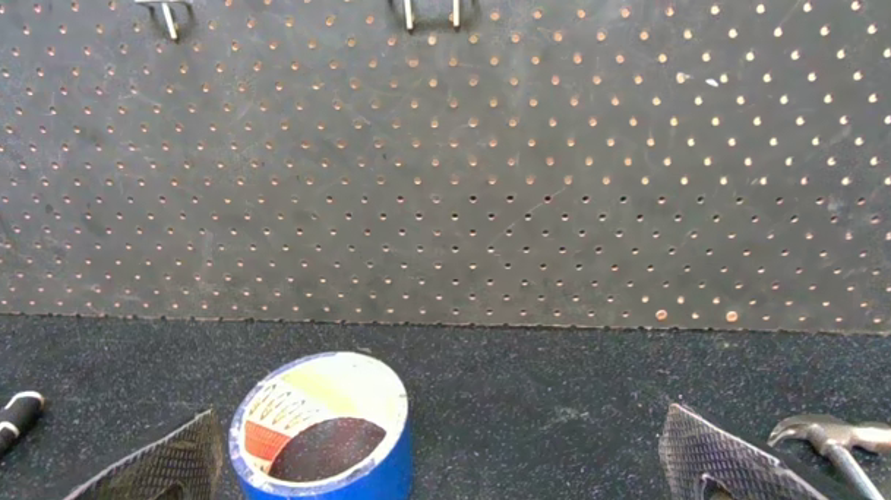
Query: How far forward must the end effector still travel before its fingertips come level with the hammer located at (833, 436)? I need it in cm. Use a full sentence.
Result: To be level with the hammer located at (833, 436), the gripper must still advance 11.5 cm.
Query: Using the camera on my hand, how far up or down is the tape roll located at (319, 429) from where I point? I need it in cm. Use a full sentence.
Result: In the eye-in-hand camera, the up/down gap between the gripper's aim and the tape roll located at (319, 429) is 15.4 cm down.
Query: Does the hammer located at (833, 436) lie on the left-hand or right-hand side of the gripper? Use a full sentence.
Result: Relative to the end effector, the hammer located at (833, 436) falls on the right.
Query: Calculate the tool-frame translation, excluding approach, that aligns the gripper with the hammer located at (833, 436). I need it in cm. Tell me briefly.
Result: You'd move 21.1 cm right and 13.0 cm down.
